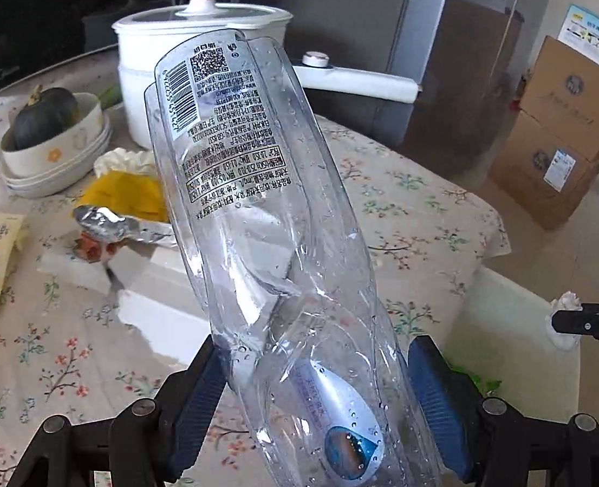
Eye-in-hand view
The range from the camera to the squash near (52, 128) is 29.9 cm.
The distance from pixel (465, 202) to the squash near (52, 128) is 53.6 cm.
The vector from pixel (521, 48) to pixel (339, 285) has a length of 119.7 cm.
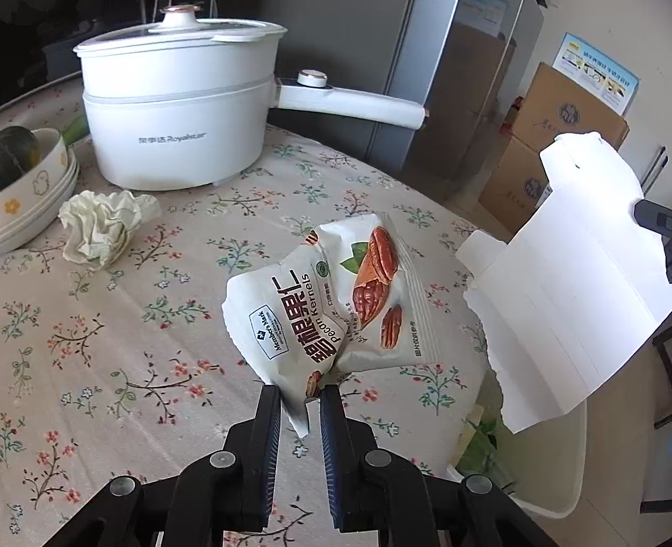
The range from the camera to the crumpled tissue near (101, 228) is 22.1 cm.
The distance from pixel (336, 370) to the white electric pot near (182, 110) is 26.8 cm.
The vector from the bench near (96, 379) to the white bin near (548, 476) has a length of 50.8 cm.
